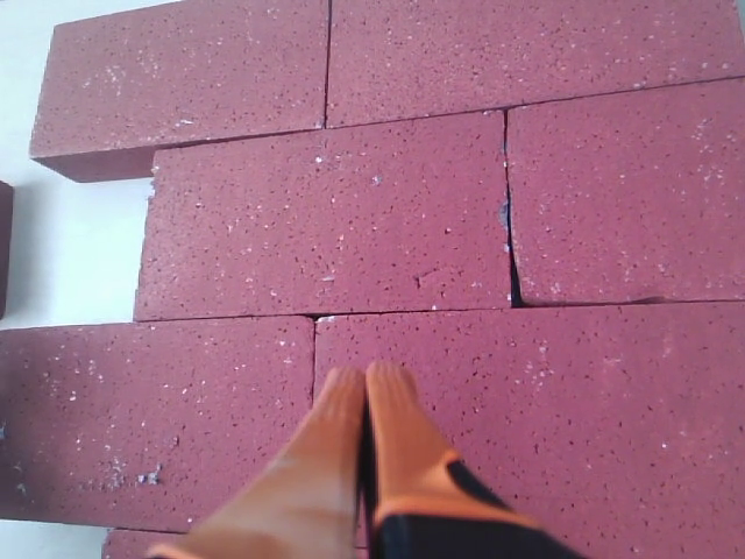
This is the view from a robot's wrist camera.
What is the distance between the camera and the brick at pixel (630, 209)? 30.2 cm
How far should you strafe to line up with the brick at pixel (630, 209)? Right by 13.8 cm
